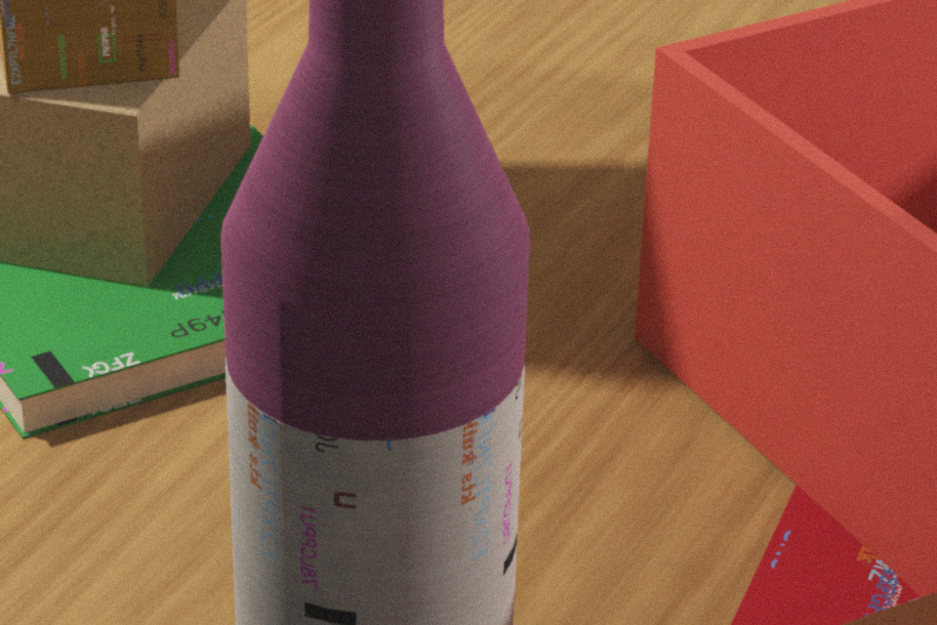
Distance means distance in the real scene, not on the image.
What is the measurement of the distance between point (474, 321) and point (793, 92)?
31.8 centimetres

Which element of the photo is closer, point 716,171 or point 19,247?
point 716,171

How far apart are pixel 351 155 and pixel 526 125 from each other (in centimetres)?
48.1

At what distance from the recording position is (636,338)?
873mm

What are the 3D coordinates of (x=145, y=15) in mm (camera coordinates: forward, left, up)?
(834, 115, 106)

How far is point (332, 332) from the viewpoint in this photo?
1.805 ft

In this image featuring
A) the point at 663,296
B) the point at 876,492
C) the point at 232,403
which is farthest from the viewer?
the point at 663,296

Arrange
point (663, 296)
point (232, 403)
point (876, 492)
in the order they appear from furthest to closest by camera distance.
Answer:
point (663, 296) → point (876, 492) → point (232, 403)

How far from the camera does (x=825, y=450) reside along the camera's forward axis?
2.559 feet

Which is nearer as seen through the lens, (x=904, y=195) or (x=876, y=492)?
(x=876, y=492)

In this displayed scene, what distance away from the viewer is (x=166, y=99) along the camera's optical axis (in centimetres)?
85.3

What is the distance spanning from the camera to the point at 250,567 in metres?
0.609

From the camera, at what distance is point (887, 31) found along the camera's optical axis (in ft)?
2.796

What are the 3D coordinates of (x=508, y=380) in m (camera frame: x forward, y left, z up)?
(0.580, -0.010, -0.017)

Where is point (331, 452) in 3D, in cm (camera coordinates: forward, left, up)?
(56.9, 3.3, -3.4)

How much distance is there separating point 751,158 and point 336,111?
265 millimetres

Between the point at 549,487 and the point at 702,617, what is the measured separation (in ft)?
0.266

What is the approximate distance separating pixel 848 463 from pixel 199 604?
21.6cm

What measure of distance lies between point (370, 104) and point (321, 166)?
19mm

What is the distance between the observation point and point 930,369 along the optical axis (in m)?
0.717

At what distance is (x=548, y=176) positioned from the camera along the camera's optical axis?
0.979m

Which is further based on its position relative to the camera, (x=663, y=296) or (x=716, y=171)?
(x=663, y=296)

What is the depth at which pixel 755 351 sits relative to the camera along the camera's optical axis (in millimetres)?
802
